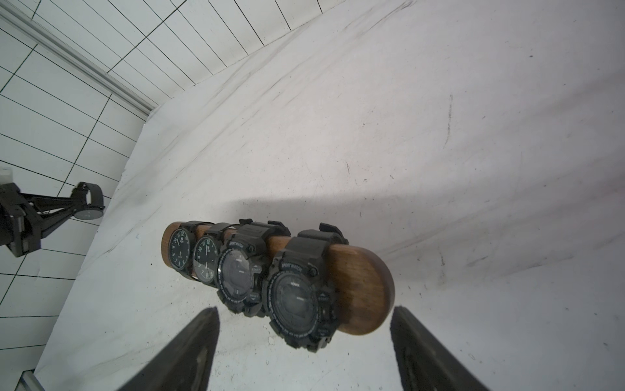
Q1. Is the chunky watch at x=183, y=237 closest to the left or right edge of the photo?
A1. Left.

Q2. Is the strip of image to the left of the chunky watch narrower than the strip to its right?
A2. Yes.

